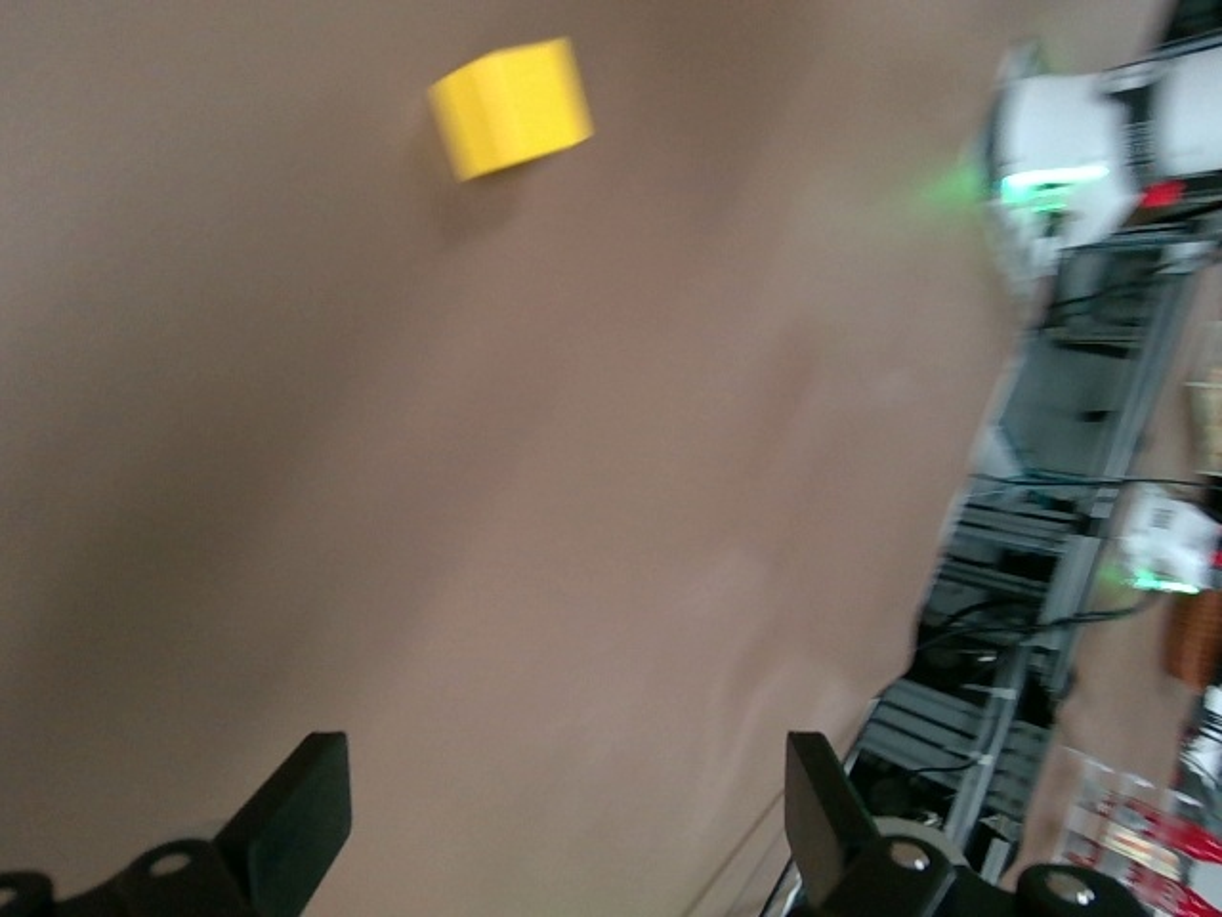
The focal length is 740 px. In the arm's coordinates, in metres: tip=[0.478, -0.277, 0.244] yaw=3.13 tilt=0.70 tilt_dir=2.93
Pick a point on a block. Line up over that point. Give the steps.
Block: pixel (506, 109)
Spot straight below the gripper: (264, 513)
Gap right in the image: about 0.118 m
Gap up in the image: about 0.187 m
Image right, in the arm's axes = (cos(yaw), sin(yaw)) = (cos(3.13), sin(3.13)) = (-1.000, 0.012)
Image up, in the arm's axes = (-sin(yaw), cos(yaw)) = (-0.012, -1.000)
Move = gap right * image right + gap up * image up = 0.118 * (-1.000, 0.012) + 0.187 * (-0.012, -1.000) = (-0.120, -0.186) m
Goal = tip + move = (0.478, -0.277) + (-0.120, -0.186) = (0.358, -0.463) m
Length of the move = sqrt((-0.120)^2 + (-0.186)^2) = 0.221 m
Lined up before moving (within 0.02 m)? 0.221 >= 0.02, so no
